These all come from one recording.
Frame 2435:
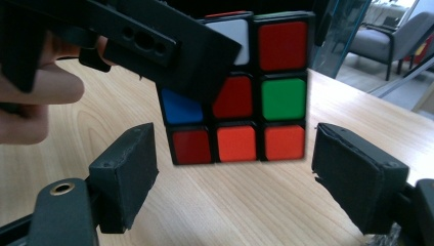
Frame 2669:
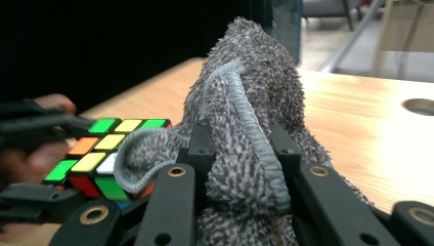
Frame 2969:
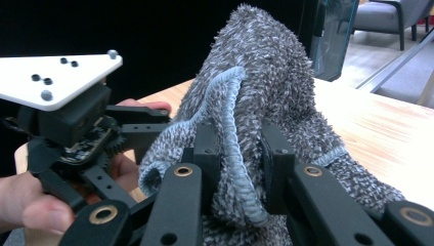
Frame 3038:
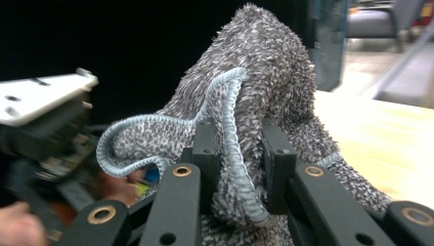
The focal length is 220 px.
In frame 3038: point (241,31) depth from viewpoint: 5.1 inches
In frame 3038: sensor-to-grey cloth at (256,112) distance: 3.6 inches
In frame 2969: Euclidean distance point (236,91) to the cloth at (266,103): 0.6 inches
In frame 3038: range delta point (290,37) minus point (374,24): -96.4 inches
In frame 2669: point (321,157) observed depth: 5.2 inches
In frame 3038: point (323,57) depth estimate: 67.0 inches
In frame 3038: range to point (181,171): 2.8 inches
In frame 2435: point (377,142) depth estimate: 11.7 inches
